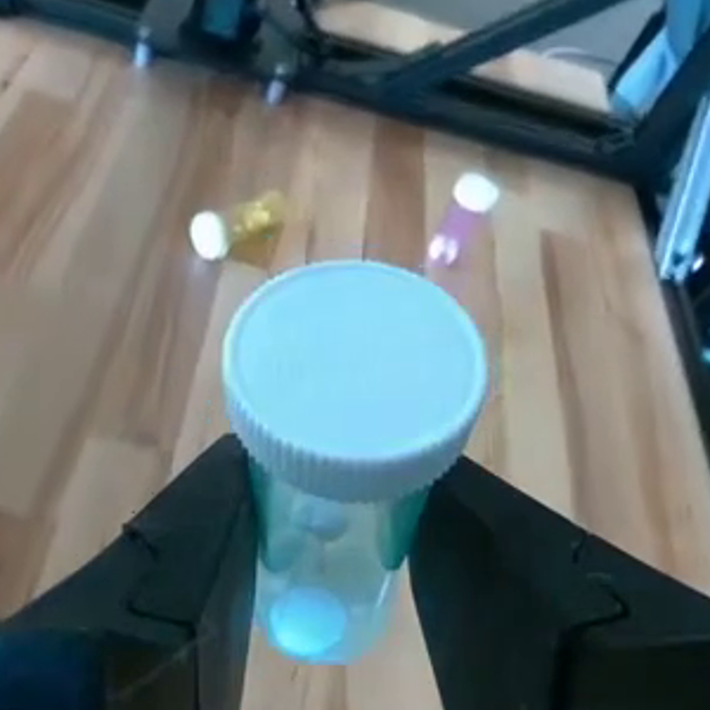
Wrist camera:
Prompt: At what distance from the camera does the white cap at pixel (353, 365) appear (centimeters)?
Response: I'd estimate 7.7 centimeters.

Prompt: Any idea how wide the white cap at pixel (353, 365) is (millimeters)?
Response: About 27 millimeters, judging by the image.

